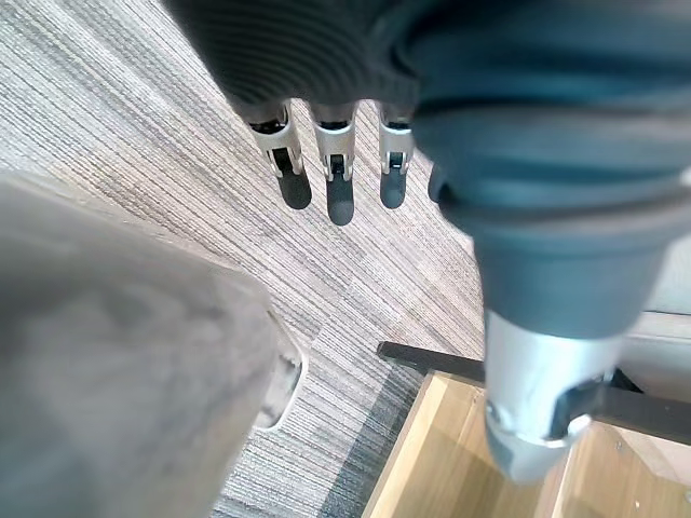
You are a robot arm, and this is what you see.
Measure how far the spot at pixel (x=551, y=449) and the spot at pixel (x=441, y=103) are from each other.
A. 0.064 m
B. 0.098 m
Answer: A
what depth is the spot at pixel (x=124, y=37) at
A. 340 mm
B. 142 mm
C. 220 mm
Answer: A
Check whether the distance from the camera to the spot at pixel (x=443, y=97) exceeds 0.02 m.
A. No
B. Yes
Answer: B
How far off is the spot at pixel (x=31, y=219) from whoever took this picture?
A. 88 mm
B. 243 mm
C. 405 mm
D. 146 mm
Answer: D
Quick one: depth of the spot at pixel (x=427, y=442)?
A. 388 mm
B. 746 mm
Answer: A
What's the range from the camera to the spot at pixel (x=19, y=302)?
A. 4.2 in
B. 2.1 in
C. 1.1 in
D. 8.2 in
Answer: A
